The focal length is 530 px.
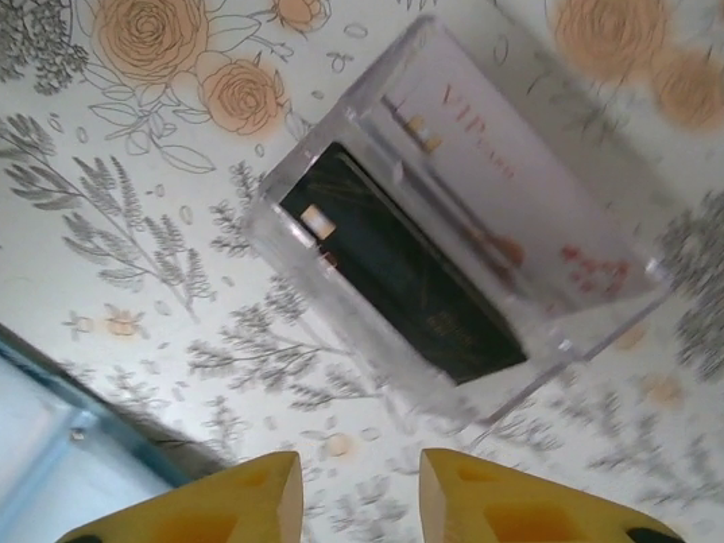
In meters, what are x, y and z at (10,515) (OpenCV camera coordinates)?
(-0.133, 0.092, 0.195)

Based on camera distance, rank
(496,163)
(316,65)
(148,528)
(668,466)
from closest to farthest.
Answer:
(148,528)
(496,163)
(316,65)
(668,466)

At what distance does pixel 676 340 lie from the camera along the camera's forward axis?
21.4 centimetres

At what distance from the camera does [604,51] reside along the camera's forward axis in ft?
0.662

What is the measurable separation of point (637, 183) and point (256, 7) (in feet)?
0.527

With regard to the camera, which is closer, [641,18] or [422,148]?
[422,148]

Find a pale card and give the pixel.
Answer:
(527, 193)

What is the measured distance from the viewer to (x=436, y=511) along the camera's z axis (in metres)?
0.078

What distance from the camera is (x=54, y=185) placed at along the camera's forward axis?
194 millimetres

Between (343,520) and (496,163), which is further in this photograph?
(343,520)

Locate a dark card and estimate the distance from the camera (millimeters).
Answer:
[405, 274], 164 millimeters

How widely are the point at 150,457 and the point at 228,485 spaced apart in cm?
14.0

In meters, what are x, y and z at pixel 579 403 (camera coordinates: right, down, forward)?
(0.088, 0.054, 0.214)

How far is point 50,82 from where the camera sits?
0.190m

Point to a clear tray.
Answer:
[325, 179]

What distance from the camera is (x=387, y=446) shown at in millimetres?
211

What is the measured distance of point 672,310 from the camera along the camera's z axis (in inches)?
8.40

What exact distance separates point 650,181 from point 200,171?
17.5 cm

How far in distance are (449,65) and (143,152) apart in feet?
0.392

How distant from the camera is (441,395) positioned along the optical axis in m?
0.211
